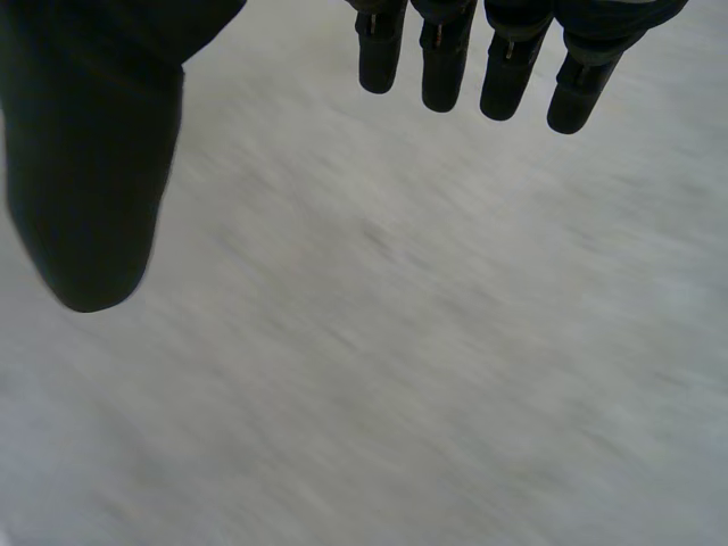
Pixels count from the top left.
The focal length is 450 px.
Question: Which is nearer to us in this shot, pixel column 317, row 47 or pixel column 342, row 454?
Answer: pixel column 342, row 454

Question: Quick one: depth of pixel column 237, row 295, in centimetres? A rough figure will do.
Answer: 59 centimeters

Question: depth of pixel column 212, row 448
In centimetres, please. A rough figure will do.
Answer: 55 centimeters

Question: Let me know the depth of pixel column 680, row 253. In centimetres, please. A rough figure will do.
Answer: 72 centimeters

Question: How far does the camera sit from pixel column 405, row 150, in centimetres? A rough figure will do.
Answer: 67 centimeters

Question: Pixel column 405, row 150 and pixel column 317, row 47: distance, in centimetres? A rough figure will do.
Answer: 20 centimeters

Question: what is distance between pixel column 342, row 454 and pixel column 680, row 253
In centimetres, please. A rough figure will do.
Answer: 62 centimeters

